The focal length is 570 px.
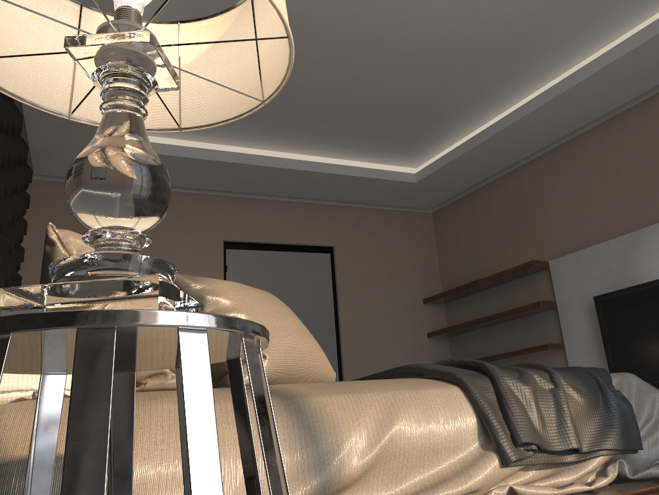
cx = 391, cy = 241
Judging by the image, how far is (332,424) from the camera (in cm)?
128

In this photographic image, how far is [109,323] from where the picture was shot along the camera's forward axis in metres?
0.52

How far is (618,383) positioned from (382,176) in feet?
11.2

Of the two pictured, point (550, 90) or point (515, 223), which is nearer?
point (550, 90)

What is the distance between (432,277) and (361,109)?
2042 mm

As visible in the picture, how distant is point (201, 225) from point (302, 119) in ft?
4.33

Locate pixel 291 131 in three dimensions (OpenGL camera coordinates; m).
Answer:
(-0.77, 0.85, -4.34)

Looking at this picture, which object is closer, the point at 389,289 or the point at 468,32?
the point at 468,32

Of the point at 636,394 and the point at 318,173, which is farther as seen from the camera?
the point at 318,173

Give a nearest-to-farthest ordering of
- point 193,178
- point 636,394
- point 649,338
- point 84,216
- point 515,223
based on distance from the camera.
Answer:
point 84,216
point 636,394
point 649,338
point 193,178
point 515,223

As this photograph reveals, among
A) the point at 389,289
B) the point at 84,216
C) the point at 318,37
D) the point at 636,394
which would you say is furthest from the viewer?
the point at 389,289

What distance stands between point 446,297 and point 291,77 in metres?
2.50

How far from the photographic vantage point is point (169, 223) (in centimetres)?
462

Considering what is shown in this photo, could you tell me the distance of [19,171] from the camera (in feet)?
11.5

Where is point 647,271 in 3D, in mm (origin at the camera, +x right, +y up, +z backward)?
(1740, -198, -3859)

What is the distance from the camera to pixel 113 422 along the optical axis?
81 cm

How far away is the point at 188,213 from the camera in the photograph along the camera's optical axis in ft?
15.5

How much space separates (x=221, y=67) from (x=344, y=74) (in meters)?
2.80

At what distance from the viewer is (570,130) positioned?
14.4 feet

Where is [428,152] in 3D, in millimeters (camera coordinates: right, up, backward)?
(323, 775, -4913)

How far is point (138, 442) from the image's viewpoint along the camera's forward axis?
1083 mm

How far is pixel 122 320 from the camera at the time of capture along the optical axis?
53cm

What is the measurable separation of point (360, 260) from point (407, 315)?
2.24 feet
